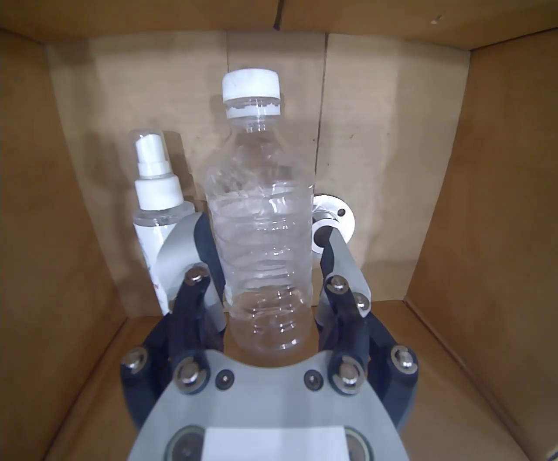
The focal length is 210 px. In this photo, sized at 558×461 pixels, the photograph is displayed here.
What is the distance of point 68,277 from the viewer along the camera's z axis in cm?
14.0

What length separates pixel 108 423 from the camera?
0.394 ft

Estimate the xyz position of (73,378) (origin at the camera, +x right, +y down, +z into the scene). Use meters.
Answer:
(-0.141, 0.103, 0.134)

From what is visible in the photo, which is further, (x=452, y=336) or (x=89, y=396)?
(x=452, y=336)

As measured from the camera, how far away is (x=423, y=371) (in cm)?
14.7

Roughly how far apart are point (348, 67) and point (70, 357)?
28.0 centimetres

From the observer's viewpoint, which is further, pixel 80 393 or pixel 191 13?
pixel 80 393

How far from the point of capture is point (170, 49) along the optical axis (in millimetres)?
123

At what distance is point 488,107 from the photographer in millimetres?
126

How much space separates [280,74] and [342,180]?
0.09 m

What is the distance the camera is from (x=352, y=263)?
4.27 inches

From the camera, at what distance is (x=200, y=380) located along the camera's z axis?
2.18 inches

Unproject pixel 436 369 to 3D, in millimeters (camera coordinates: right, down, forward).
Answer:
(124, 103, 148)

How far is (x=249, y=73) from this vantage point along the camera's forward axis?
9.8cm

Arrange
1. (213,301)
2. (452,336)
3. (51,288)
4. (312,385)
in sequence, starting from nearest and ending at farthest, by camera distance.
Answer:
(312,385) < (213,301) < (51,288) < (452,336)

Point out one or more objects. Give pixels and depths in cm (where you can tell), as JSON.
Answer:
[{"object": "round metal flange", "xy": [333, 213], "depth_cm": 16.2}, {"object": "spray bottle", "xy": [153, 187], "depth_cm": 12.1}, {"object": "clear bottle", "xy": [256, 187]}]

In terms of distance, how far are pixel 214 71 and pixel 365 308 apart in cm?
16.2

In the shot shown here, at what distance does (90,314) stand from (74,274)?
0.04 m
